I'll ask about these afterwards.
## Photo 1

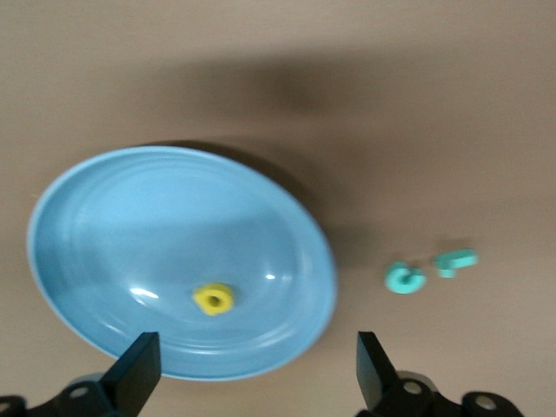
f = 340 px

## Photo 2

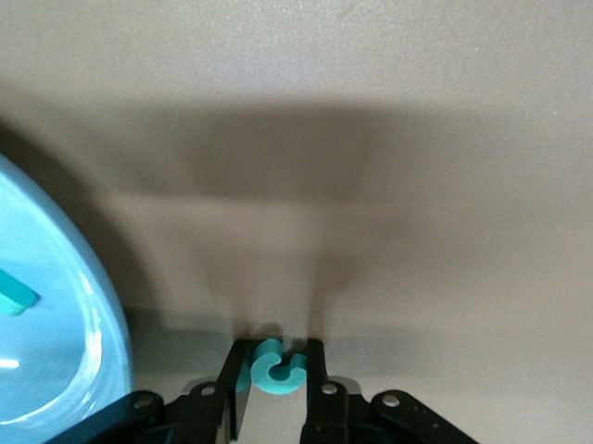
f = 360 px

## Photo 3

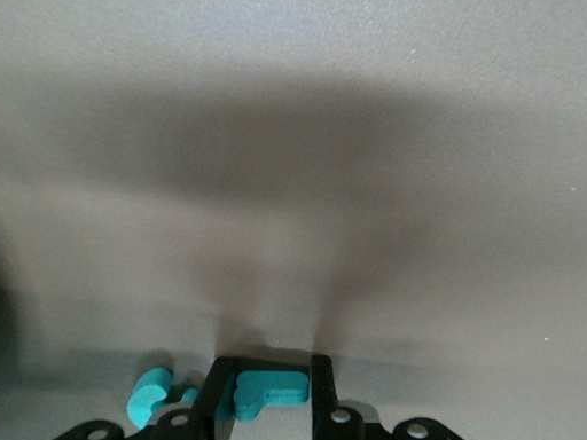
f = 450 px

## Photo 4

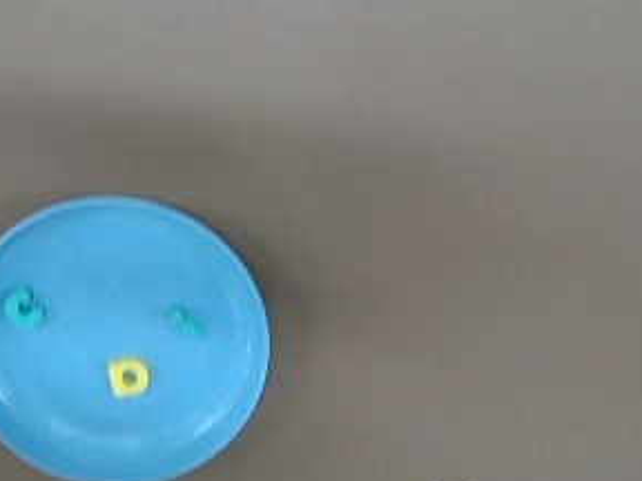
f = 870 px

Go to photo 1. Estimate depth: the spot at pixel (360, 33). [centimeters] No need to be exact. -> 17 cm
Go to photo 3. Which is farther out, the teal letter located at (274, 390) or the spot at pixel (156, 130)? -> The teal letter located at (274, 390)
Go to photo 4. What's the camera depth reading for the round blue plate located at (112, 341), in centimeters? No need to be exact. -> 56 cm
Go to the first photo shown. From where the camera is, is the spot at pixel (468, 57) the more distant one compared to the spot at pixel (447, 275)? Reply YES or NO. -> NO
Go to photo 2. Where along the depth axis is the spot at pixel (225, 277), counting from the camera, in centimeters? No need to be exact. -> 14 cm
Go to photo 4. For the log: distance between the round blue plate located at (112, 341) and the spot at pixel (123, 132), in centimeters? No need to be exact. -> 14 cm
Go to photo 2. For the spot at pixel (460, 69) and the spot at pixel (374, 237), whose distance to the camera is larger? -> The spot at pixel (374, 237)
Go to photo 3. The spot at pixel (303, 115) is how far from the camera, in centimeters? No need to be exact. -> 12 cm
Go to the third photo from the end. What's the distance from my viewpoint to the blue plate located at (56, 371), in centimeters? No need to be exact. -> 15 cm
